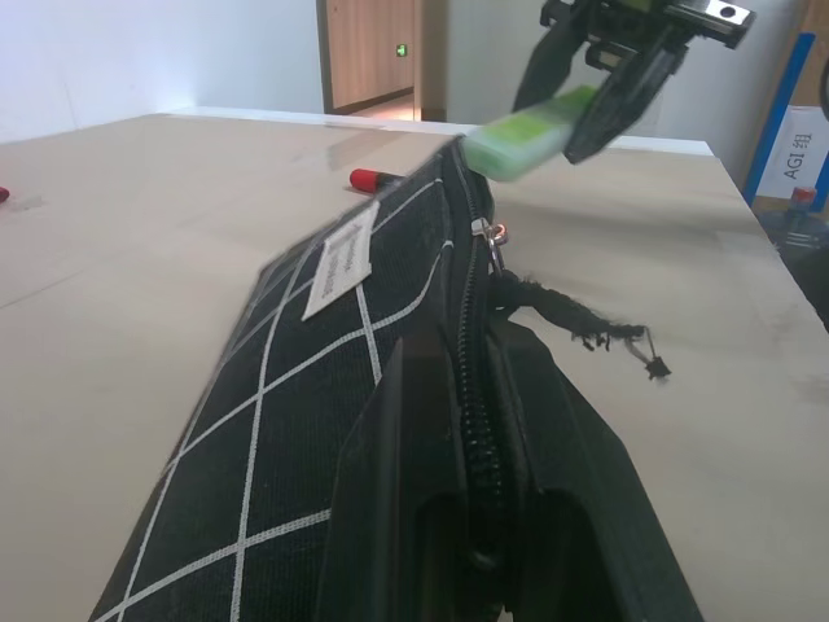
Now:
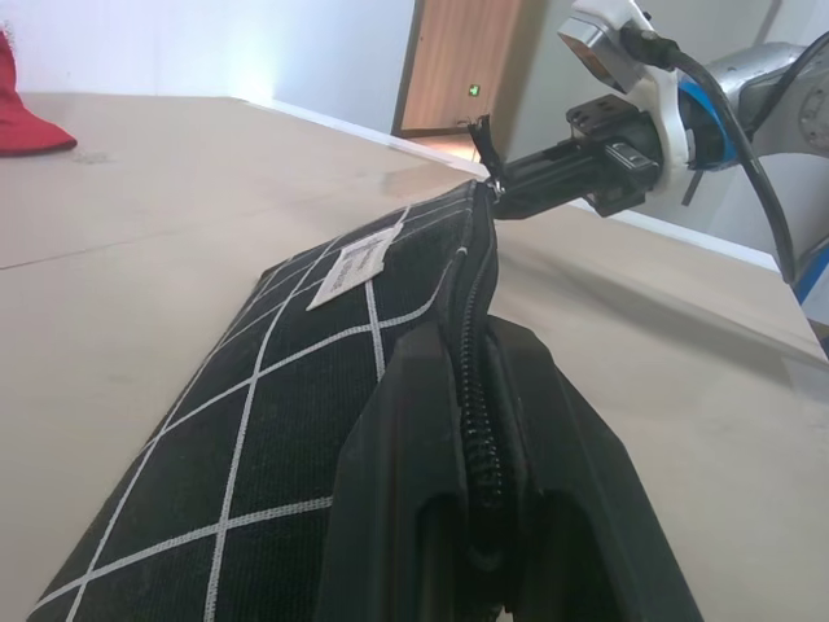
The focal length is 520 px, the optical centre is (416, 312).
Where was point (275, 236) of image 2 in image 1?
[229, 235]
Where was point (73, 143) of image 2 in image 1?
[5, 194]
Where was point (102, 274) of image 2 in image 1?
[67, 309]
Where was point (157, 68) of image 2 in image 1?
[70, 100]
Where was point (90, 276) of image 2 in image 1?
[54, 315]
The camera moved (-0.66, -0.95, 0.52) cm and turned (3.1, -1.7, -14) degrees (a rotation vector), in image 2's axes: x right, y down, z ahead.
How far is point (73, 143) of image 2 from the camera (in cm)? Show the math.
Match in image 1: (5, 194)
Lens distortion: small
Without the rotation = (5, 194) rotated by (-3.1, 1.7, 14) degrees = (71, 135)
Parallax in y = 135 − 143 = -8 px, too small to triangulate
Depth ≈ 43.8 cm
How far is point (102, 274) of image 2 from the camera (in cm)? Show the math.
Match in image 1: (67, 309)
Lens distortion: small
Without the rotation = (67, 309) rotated by (-3.1, 1.7, 14) degrees = (97, 256)
Parallax in y = 256 − 274 = -18 px
Pixels from centre = 256 − 312 = -56 px
Depth = (focal length × move down − pixels from centre × move ahead) / parallax = (520 × (-0.95) − (-56) × 0.52) / (-18) = (-494 − (-29.12)) / (-18) = -464.88 / (-18) = 25.8 cm
